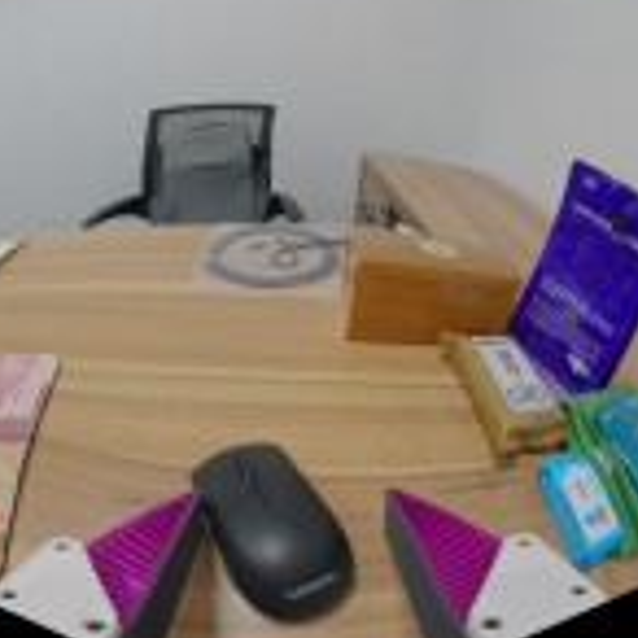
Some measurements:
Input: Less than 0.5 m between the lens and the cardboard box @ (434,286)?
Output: yep
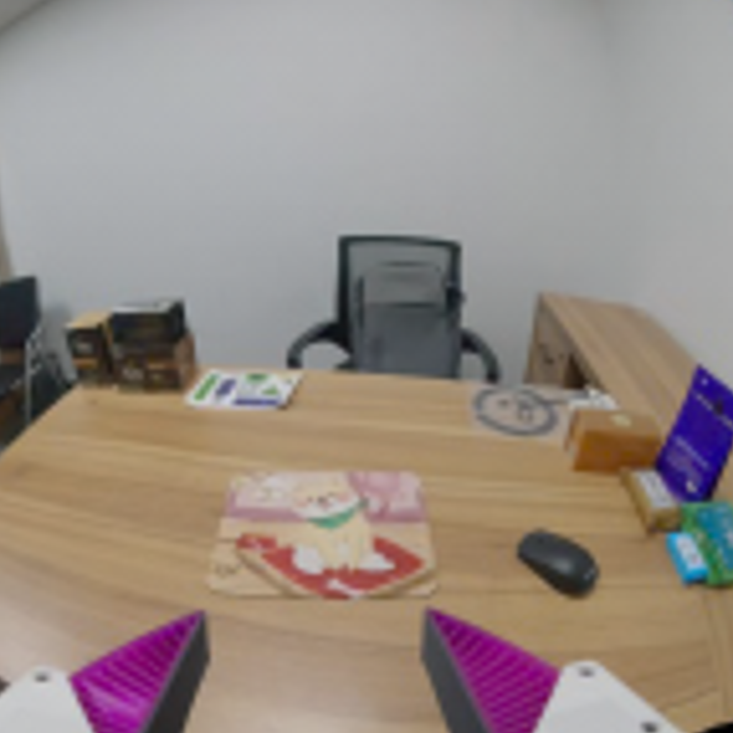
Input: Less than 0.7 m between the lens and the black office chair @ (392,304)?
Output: nope
